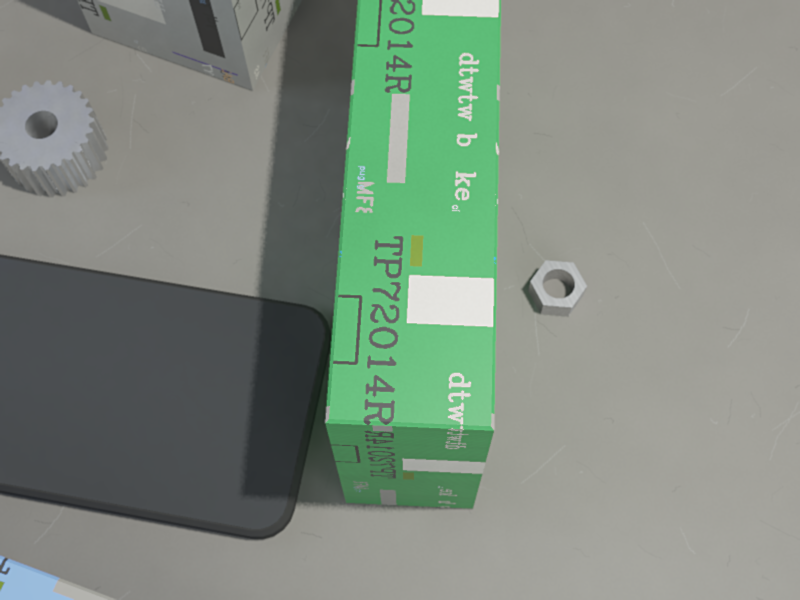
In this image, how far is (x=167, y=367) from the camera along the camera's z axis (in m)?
0.35

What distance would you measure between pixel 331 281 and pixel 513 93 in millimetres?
99

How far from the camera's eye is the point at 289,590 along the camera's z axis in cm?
32.8

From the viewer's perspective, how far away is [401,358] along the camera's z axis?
258 mm

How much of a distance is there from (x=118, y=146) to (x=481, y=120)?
0.16 metres

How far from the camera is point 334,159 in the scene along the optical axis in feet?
1.26

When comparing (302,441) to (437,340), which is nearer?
(437,340)

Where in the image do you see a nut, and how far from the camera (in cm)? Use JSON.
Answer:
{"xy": [562, 274], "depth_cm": 36.1}

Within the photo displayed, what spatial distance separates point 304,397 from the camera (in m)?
0.34

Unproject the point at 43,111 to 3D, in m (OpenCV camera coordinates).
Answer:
(-0.122, -0.065, 0.371)

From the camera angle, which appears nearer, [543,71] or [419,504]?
[419,504]

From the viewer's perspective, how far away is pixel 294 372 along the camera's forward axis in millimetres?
345

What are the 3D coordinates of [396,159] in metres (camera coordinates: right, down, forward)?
(-0.001, -0.036, 0.279)

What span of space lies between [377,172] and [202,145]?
12.9 cm

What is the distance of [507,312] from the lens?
362 mm

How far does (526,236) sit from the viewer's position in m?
0.37

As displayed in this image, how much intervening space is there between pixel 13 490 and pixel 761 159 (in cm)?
27.4

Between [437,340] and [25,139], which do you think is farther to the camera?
[25,139]
